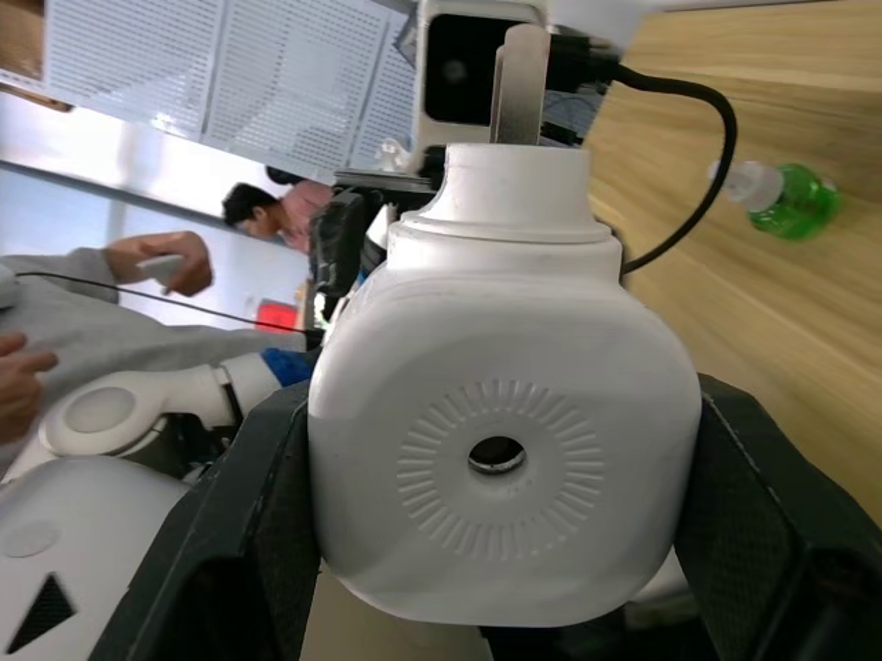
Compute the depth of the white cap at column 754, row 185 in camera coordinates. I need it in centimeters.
Roughly 32.4 cm.
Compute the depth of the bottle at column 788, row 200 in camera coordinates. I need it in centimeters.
Roughly 32.8 cm.
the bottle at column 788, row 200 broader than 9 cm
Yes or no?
No.
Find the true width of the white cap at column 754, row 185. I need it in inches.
Roughly 1.3 in.
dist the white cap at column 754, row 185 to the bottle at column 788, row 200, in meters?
Roughly 0.026 m.
